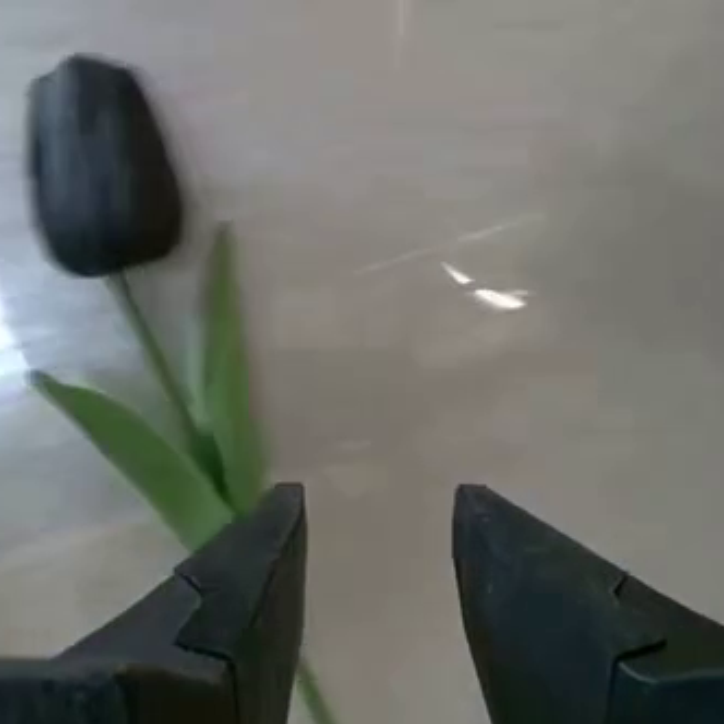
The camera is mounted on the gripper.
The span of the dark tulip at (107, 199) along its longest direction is 4.6cm.
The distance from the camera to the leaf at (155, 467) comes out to 18.1cm.
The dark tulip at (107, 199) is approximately 3.2cm in width.
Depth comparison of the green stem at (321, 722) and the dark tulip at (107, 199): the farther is the green stem.
